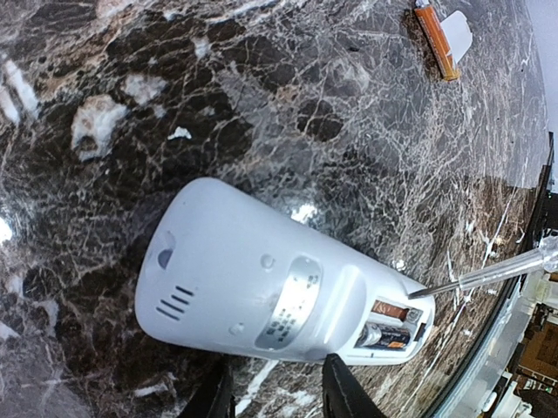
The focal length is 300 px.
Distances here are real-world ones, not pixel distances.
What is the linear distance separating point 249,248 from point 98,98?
5.3cm

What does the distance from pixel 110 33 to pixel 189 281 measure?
6.5 centimetres

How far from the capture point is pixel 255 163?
8.8 cm

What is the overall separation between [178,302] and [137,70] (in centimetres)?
5.8

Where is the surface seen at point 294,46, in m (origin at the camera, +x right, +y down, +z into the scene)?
(0.007, -0.053, 0.087)

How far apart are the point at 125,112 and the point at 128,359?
70 mm

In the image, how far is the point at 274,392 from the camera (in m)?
0.11

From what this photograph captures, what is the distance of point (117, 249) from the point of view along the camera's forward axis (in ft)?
0.23

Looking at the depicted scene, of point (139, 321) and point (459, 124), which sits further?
point (459, 124)

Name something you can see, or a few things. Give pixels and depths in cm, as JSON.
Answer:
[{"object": "white remote", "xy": [253, 279], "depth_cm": 6.8}]

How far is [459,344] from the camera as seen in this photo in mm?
228

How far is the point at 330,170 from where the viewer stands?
0.10 m

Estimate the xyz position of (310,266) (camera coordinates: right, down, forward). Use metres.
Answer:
(0.010, 0.015, 0.079)

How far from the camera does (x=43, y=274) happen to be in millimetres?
61

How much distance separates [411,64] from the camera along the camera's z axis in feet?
0.40

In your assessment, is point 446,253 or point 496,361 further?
point 496,361

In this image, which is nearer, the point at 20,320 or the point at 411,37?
the point at 20,320

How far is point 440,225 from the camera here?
15.4 centimetres
